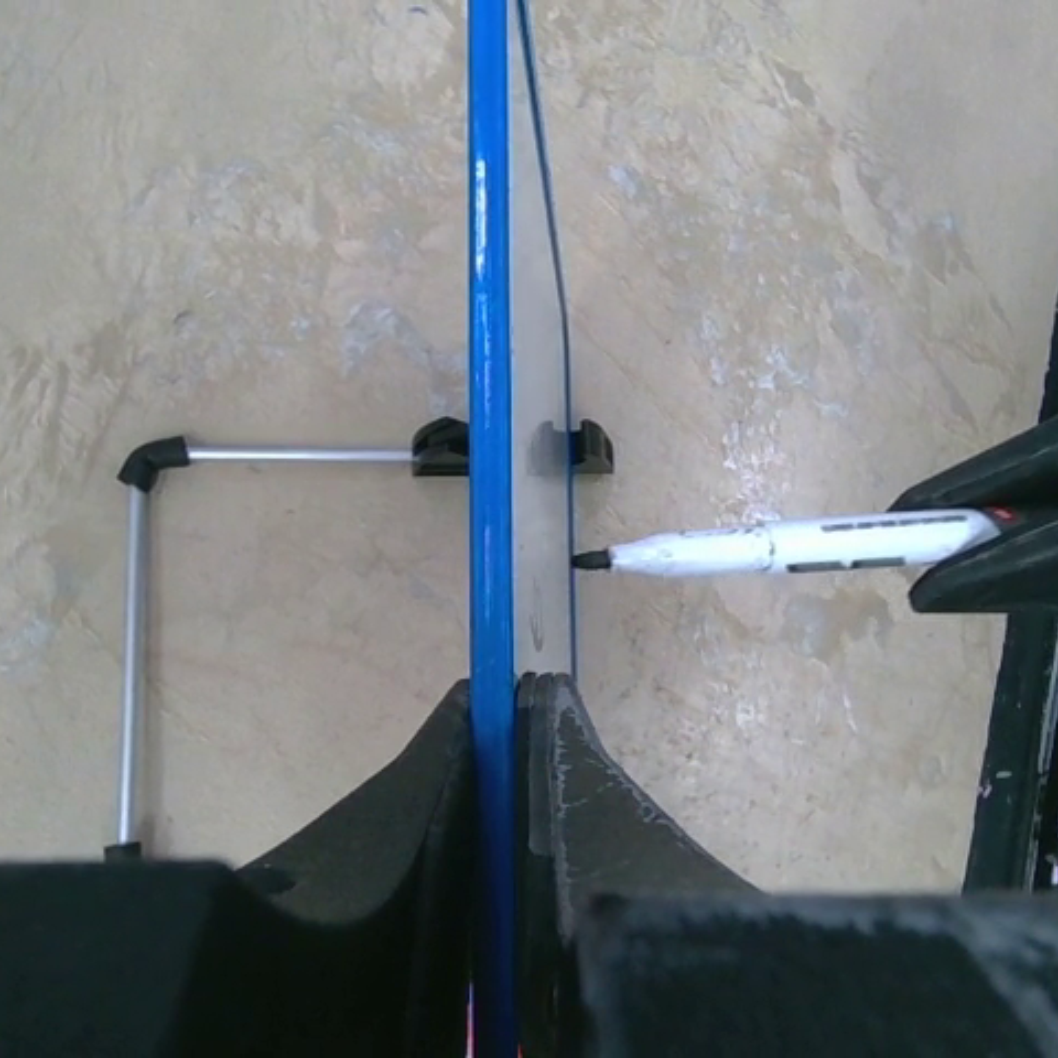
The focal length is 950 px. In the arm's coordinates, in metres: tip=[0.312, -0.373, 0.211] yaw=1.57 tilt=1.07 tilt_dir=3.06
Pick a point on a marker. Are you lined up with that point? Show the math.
Marker: at (913, 538)
Spot straight below the gripper: (451, 723)
Error right in the image: about 0.074 m
Error up in the image: about 0.030 m
Image right, in the arm's axes = (cos(yaw), sin(yaw)) = (cos(1.57), sin(1.57)) = (0.001, 1.000)
Image up, in the arm's axes = (-sin(yaw), cos(yaw)) = (-1.000, 0.001)
Move = error right * image right + error up * image up = 0.074 * (0.001, 1.000) + 0.030 * (-1.000, 0.001) = (-0.030, 0.074) m
Goal = tip + move = (0.312, -0.373) + (-0.030, 0.074) = (0.282, -0.299) m
Length of the move = sqrt((-0.030)^2 + 0.074^2) = 0.080 m
Lined up (within 0.02 m)? 0.080 >= 0.02, so no
